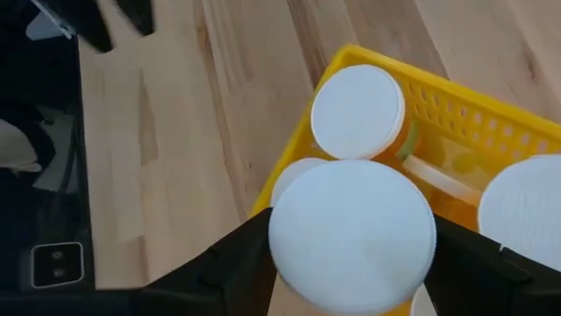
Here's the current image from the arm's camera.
From fingertips to the white cap at pixel 352,233, what's the distance, in m? No need to be exact. Reply in plain English.

About 0.03 metres.

